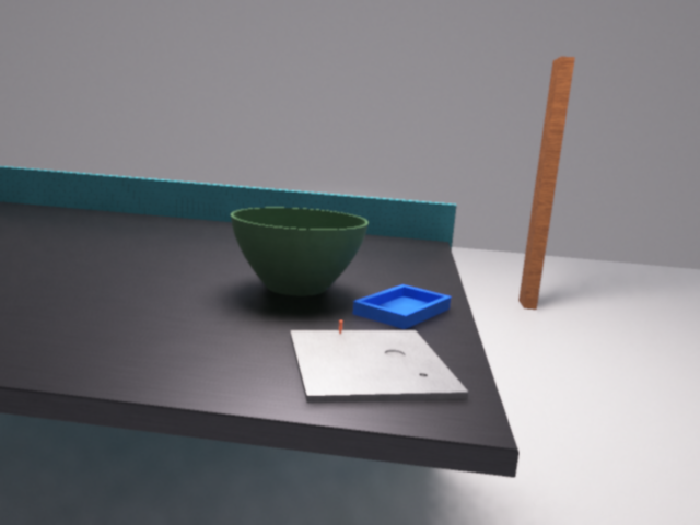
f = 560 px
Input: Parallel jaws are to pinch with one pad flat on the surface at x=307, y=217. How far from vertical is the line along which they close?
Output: 79 deg
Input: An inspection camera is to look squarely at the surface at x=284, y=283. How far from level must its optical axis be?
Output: 38 deg
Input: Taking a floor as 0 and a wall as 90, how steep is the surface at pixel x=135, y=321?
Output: 0 deg
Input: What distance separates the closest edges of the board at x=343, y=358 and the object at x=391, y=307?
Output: 3.0 cm
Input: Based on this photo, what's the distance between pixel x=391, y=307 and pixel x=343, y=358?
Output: 24.7 cm
